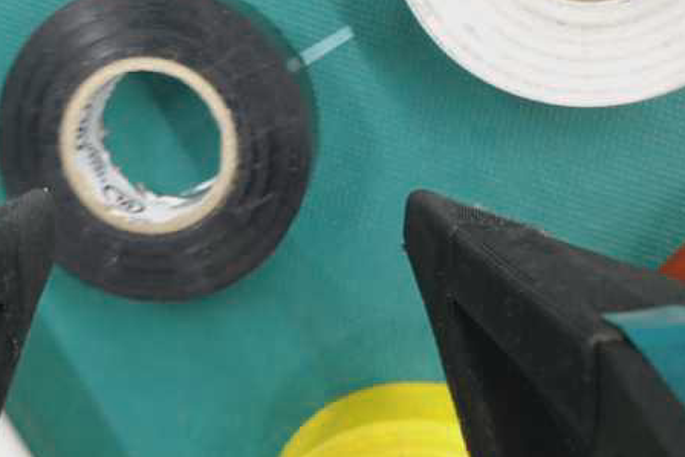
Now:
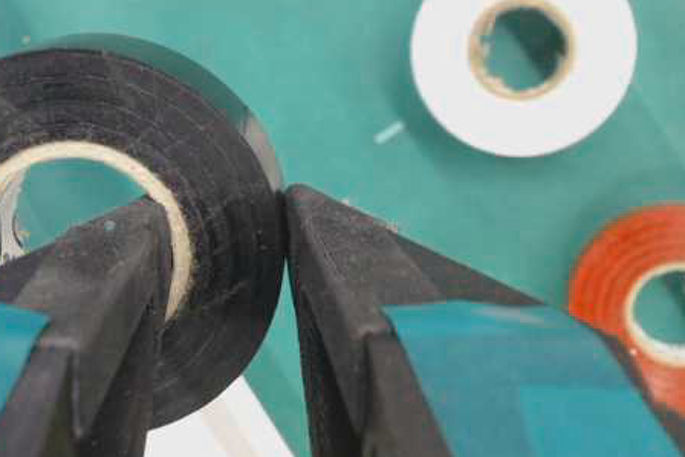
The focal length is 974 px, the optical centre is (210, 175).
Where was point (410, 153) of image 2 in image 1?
[364, 83]
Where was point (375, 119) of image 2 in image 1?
[304, 21]
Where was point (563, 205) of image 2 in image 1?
[630, 191]
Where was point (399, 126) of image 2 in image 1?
[346, 34]
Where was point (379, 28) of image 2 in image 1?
out of view
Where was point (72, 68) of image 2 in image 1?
moved
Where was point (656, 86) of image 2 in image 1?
out of view
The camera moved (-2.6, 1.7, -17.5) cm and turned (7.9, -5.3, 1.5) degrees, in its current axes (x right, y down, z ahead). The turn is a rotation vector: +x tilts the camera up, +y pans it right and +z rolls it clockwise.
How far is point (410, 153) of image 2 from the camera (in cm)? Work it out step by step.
In image 1: (364, 83)
Lens distortion: small
Corrected for the turn = (364, 83) rotated by (-7.9, 5.3, -1.5) degrees = (457, 212)
Shift in y = 212 - 153 = 59 px
Pixels from centre = 212 - 175 = 37 px
Depth = (focal length * move down - pixels from centre * move ahead) / shift = (974 * 1.7 - 37 * (-17.5)) / 59 = (1655.8 - (-647.5)) / 59 = 2303.3 / 59 = 39.0 cm
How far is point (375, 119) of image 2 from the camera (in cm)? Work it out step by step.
In image 1: (304, 21)
Lens distortion: small
Corrected for the turn = (304, 21) rotated by (-7.9, 5.3, -1.5) degrees = (392, 152)
Shift in y = 152 - 119 = 33 px
Pixels from centre = 152 - 175 = -23 px
Depth = (focal length * move down - pixels from centre * move ahead) / shift = (974 * 1.7 - (-23) * (-17.5)) / 33 = (1655.8 - 402.5) / 33 = 1253.3 / 33 = 38.0 cm
